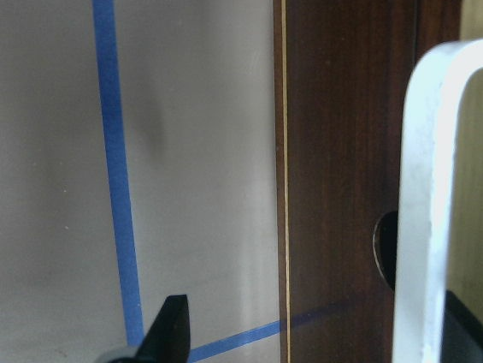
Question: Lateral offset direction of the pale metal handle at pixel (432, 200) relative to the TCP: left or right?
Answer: Right.

